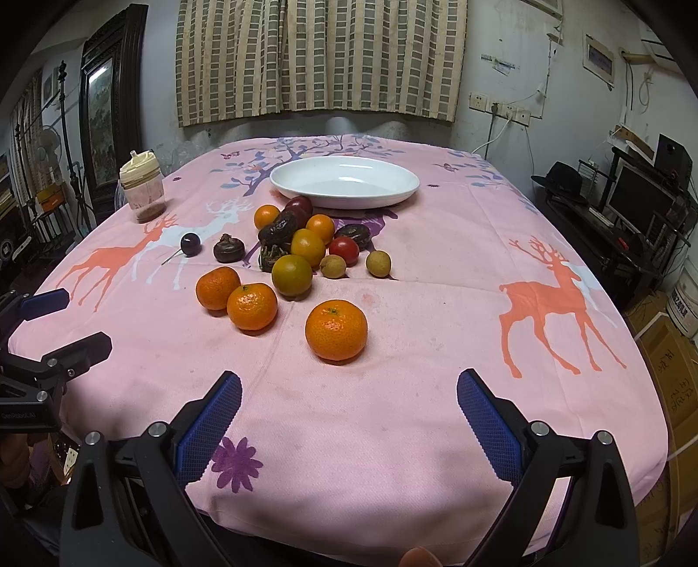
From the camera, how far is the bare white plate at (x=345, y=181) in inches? In this image, the depth of the bare white plate at (x=345, y=181) is roughly 18.7 in.
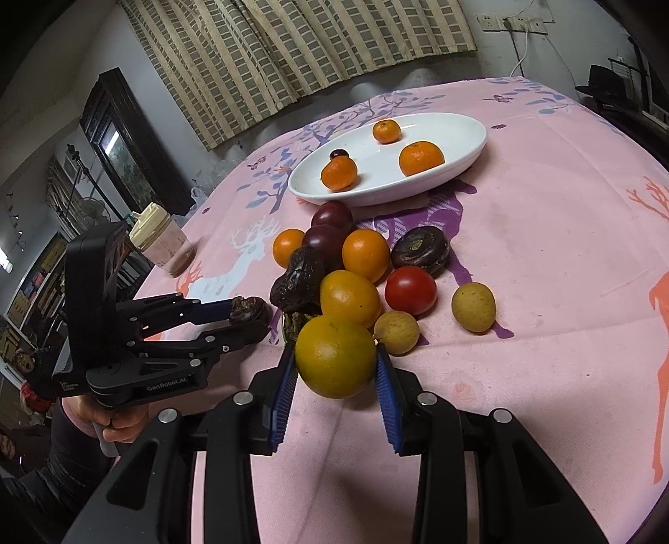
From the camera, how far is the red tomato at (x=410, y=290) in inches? In this image, the depth of the red tomato at (x=410, y=290) is roughly 5.6 in.
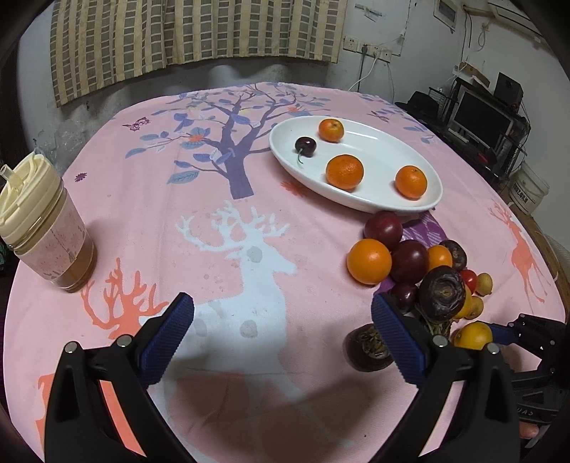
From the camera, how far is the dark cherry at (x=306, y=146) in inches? In this image, the depth of the dark cherry at (x=306, y=146) is roughly 10.8 in.
